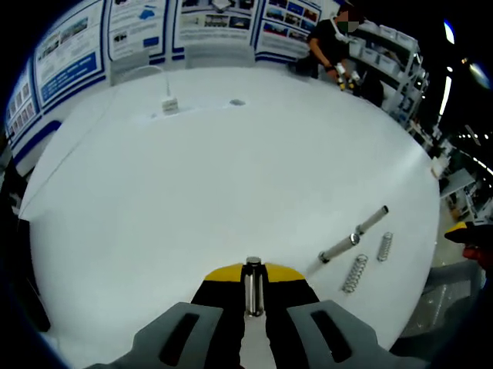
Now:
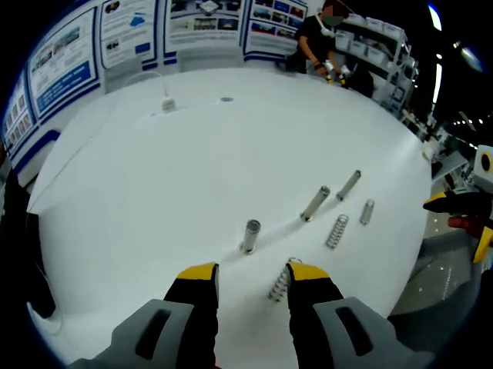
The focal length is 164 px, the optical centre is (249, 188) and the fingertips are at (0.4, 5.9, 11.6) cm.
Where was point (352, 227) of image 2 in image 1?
[369, 266]
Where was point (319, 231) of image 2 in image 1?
[337, 272]
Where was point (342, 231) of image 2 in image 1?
[360, 273]
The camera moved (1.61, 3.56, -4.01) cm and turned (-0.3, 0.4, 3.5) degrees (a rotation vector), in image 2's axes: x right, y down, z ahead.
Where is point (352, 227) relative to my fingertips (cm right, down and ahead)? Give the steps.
In image 1: (369, 266)
Lens distortion: too large to triangulate
Estimated depth ≈ 19.9 cm
Right of the camera ≈ 15.0 cm
Down from the camera ≈ 5.7 cm
Offset = (right, down, depth) - fingertips = (15.0, 5.7, 19.9) - (0.4, 5.9, 11.6) = (14.6, -0.2, 8.3) cm
Would the fingertips close on that exact spot? no
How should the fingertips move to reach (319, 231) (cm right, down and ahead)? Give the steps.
In image 1: (337, 272)
Lens distortion: too large to triangulate
Estimated depth ≈ 19.3 cm
Right of the camera ≈ 9.0 cm
Down from the camera ≈ 5.5 cm
Offset = (right, down, depth) - fingertips = (9.0, 5.5, 19.3) - (0.4, 5.9, 11.6) = (8.6, -0.4, 7.7) cm
Would the fingertips close on that exact spot? no
